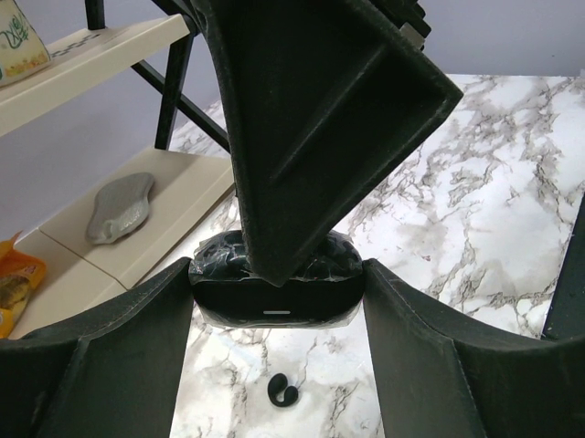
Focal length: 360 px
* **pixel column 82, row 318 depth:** 86 mm
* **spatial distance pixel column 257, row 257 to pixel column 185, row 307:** 37 mm
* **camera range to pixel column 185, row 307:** 131 mm
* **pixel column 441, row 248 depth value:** 367 mm
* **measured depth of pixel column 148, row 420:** 98 mm
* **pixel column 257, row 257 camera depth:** 117 mm
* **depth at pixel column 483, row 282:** 328 mm
